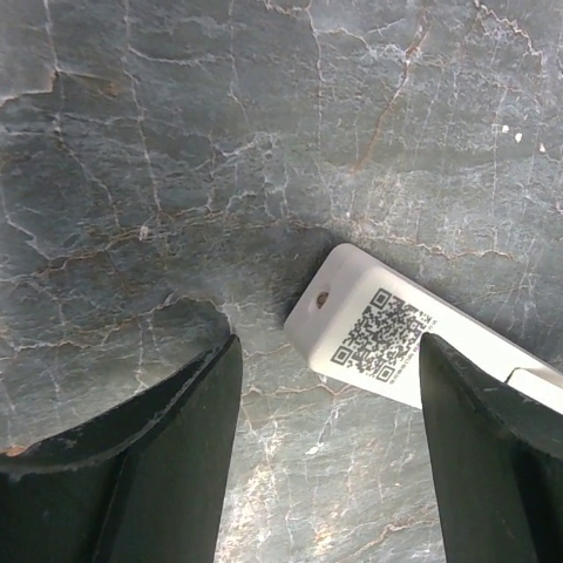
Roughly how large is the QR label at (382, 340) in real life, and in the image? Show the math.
Real size ≈ 2.5 cm
Edges: (361, 372), (407, 304)
Size in the image = √((407 - 361)² + (372 - 304)²) = 82 px
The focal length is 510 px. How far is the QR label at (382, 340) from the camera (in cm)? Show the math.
Depth = focal length × real size / size in the image = 510 × 2.5 / 82 = 15.5 cm
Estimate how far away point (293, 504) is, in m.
0.198
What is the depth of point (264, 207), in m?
0.136
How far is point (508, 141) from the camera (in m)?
0.166
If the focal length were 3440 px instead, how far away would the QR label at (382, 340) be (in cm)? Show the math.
Depth = focal length × real size / size in the image = 3440 × 2.5 / 82 = 104.9 cm
